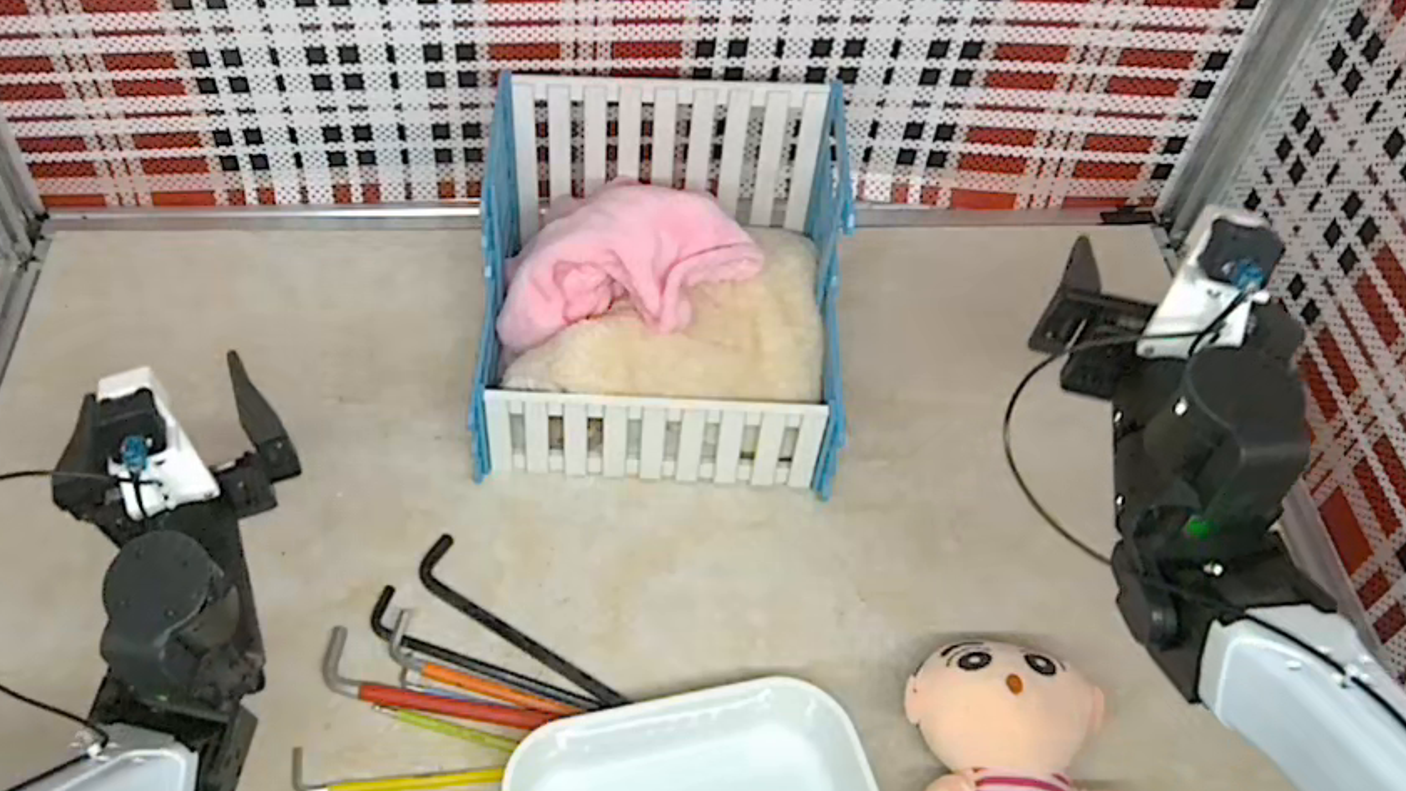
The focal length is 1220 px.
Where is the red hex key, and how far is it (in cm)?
(336, 639), 94.2 cm
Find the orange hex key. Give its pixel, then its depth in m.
(393, 644), 0.932 m
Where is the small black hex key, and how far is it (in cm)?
(385, 599), 96.7 cm
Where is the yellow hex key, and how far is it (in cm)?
(445, 776), 87.5 cm
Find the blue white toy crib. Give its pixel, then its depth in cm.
(661, 253), 98.8 cm
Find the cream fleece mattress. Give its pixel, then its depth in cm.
(769, 328), 103.2 cm
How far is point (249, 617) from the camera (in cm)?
71.2
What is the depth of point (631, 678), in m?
0.93
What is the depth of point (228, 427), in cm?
108.6
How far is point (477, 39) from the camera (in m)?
1.14
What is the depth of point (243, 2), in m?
1.10
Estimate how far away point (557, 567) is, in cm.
98.1
